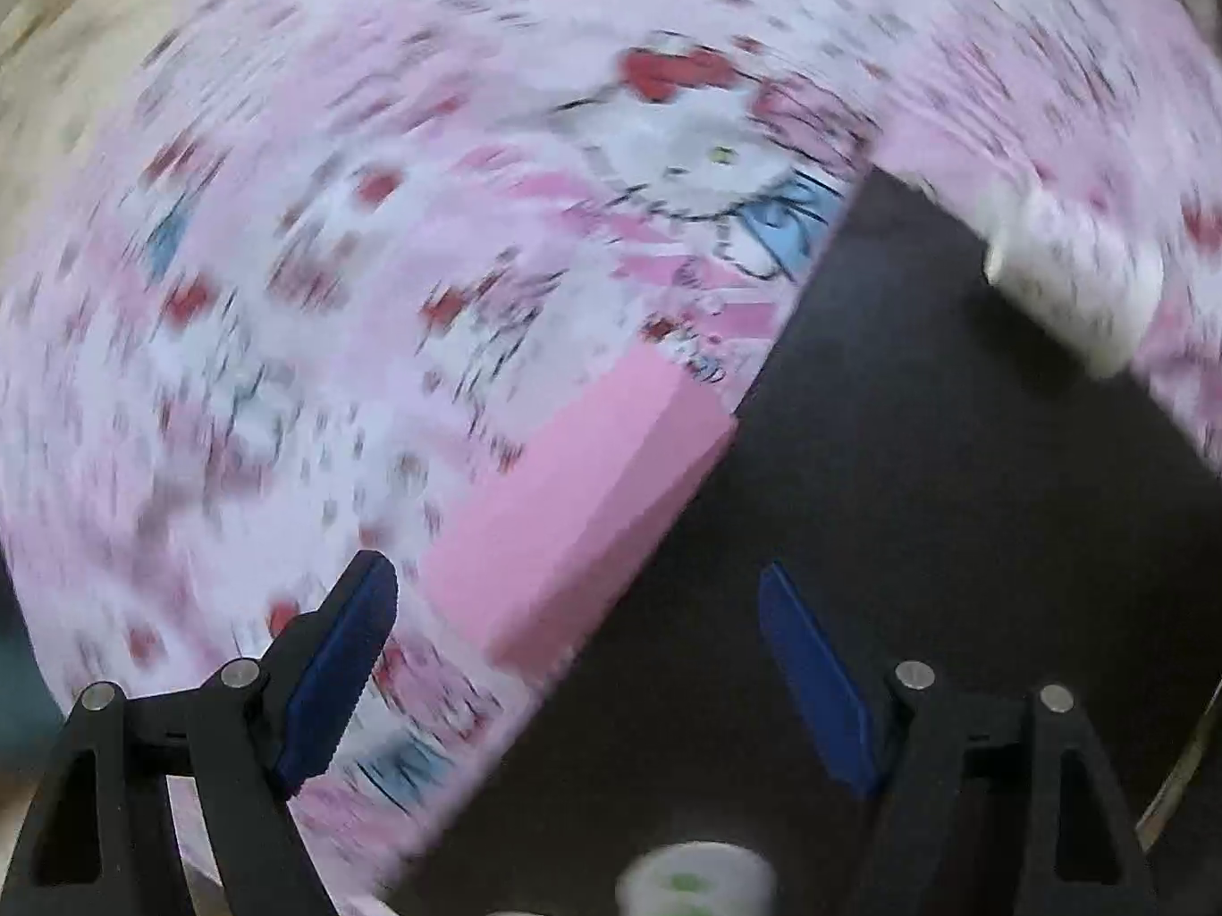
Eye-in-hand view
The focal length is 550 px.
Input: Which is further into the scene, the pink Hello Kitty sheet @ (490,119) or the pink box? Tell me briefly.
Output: The pink Hello Kitty sheet is the farther one.
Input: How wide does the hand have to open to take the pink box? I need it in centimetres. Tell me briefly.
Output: Something like 5.7 cm.
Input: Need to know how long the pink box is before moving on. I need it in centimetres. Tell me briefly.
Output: Somewhere around 11.8 cm.
